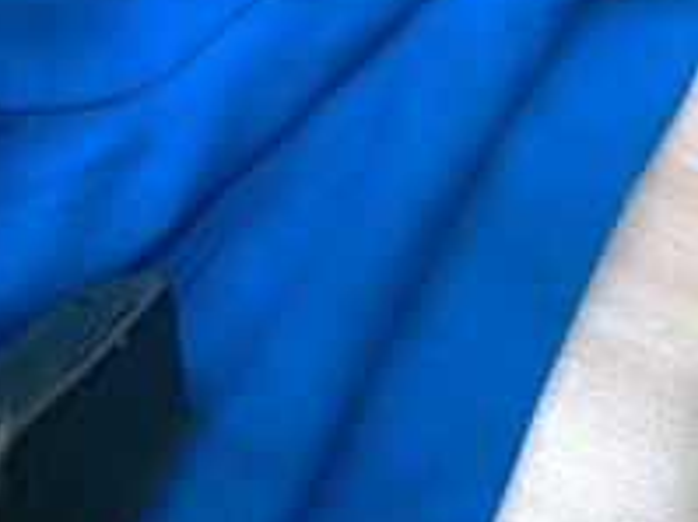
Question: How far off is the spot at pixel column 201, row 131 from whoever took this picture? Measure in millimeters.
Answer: That's 102 mm.

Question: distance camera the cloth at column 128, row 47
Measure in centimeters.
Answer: I'd say 11.0 cm.

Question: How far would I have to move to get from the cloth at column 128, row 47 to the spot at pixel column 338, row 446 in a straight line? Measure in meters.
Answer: It's about 0.063 m.

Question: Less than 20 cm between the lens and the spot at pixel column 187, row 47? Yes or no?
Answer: yes

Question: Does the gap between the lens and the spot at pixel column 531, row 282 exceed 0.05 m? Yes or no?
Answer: yes

